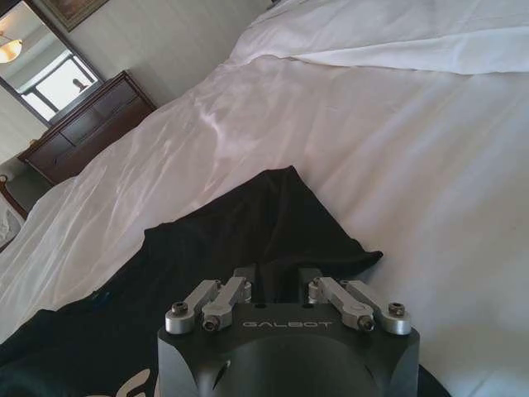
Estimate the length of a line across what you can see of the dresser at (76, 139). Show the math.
Real span ≈ 111.2 cm
Endpoints: (38, 172), (139, 88)
Span in the image = √((139 − 38)² + (172 − 88)²) = 131 px
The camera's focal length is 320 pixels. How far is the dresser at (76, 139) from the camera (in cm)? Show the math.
Distance = focal length × real span / span in the image = 320 × 111.2 / 131 = 271.6 cm
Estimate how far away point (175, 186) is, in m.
0.557
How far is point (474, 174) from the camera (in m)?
0.221
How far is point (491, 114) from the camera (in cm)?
24.7
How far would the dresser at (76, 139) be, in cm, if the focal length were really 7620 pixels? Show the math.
Distance = focal length × real span / span in the image = 7620 × 111.2 / 131 = 6468.3 cm
